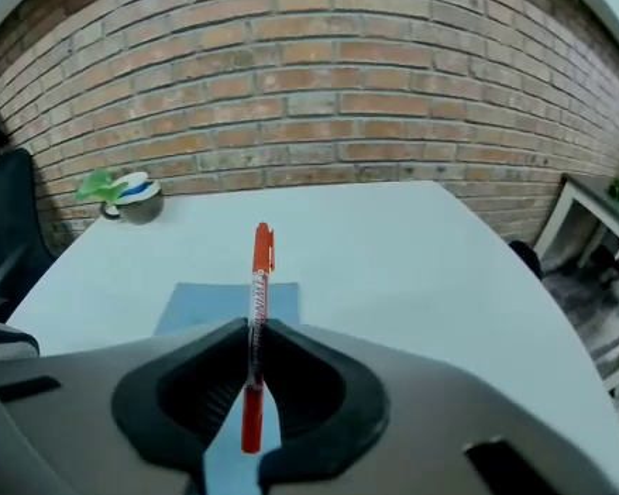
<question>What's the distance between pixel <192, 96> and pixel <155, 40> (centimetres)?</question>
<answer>Approximately 17.0 centimeters</answer>
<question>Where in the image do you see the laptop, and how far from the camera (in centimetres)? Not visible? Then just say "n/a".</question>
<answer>n/a</answer>
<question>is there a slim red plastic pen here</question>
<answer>Yes</answer>
